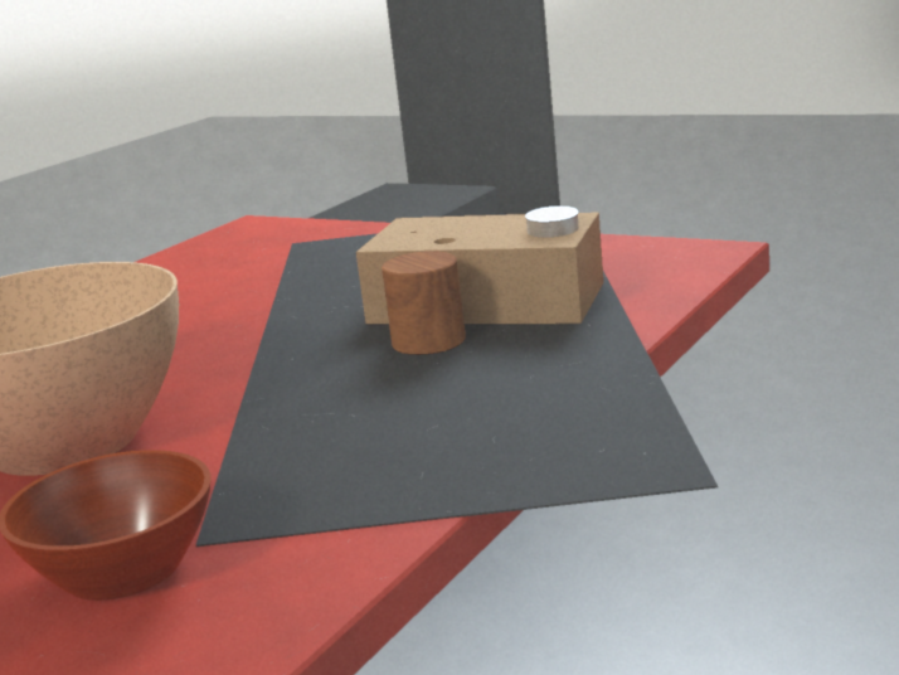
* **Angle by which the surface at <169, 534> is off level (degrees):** 69
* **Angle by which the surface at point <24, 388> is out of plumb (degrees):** 13
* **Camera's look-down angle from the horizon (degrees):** 20
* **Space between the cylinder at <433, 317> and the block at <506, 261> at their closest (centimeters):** 1.1
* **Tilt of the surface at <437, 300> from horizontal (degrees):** 90
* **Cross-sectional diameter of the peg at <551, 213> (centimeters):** 4.0
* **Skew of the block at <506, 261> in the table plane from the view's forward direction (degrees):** 71
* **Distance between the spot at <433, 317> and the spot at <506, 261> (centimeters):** 7.7
